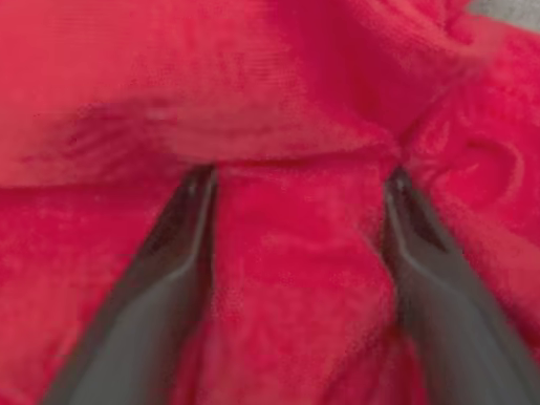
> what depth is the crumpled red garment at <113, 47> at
The crumpled red garment at <113, 47> sits about 0.08 meters away.
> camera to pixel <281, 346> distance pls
Its depth is about 0.09 meters.
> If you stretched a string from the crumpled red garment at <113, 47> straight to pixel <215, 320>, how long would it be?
roughly 0.05 meters
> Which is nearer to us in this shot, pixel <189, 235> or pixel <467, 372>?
Pixel <467, 372> is in front.
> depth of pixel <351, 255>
Somewhere near 0.09 meters.
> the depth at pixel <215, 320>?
That's 0.09 meters.
